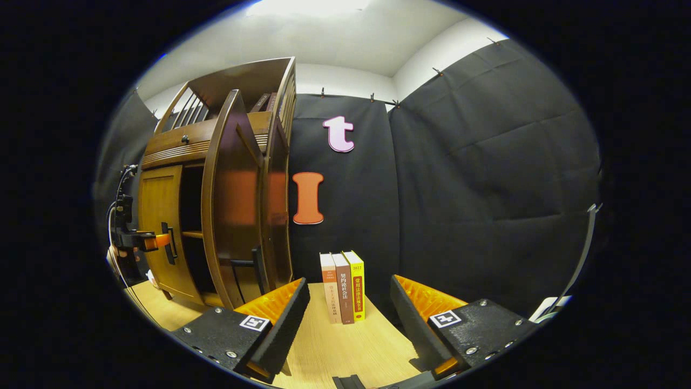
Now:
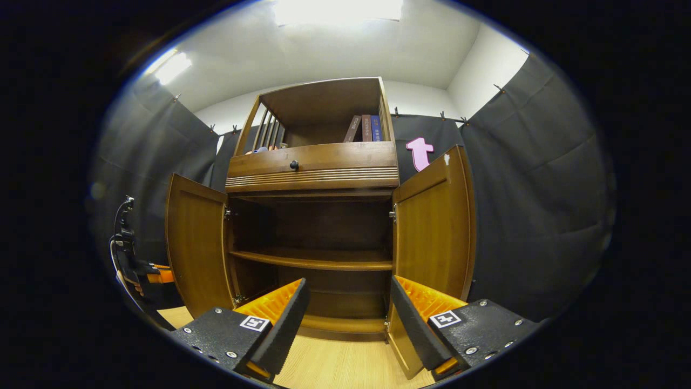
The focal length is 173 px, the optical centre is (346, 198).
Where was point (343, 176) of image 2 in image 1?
hidden
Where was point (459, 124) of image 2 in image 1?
[389, 106]
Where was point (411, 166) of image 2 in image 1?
[324, 144]
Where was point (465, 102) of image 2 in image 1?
[406, 87]
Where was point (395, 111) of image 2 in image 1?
[321, 92]
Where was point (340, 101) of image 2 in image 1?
[255, 80]
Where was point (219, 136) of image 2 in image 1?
[159, 120]
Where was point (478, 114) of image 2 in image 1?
[410, 96]
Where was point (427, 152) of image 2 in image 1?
[346, 130]
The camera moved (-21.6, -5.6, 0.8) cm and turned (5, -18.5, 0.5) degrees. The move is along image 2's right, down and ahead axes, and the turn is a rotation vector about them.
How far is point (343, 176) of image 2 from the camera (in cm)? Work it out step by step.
Match in image 1: hidden, so can't triangulate
Estimated depth ≈ 45.5 cm
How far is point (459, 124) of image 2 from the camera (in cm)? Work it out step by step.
Match in image 1: (389, 106)
Lens distortion: too large to triangulate
Estimated depth ≈ 112.1 cm
